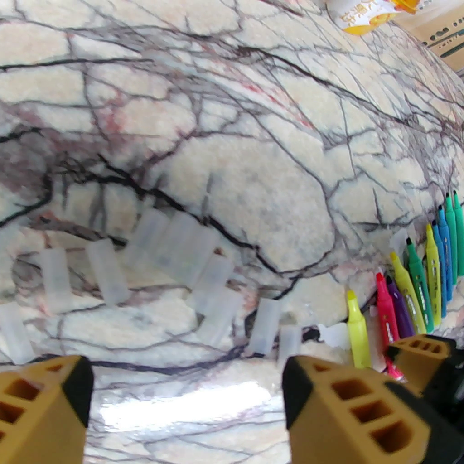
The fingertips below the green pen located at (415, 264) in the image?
Yes.

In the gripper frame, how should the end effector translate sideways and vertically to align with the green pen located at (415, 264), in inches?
Shift 9.2 inches right and 2.3 inches down.

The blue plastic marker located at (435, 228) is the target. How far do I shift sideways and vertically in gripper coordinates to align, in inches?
Shift 11.4 inches right and 1.4 inches down.

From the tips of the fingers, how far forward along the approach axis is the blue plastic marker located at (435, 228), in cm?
14.5 centimeters or so.

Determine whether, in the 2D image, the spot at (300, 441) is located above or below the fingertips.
In the 2D image, the spot at (300, 441) is below the fingertips.

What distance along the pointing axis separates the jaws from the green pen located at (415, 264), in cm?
The green pen located at (415, 264): 11.3 centimeters.

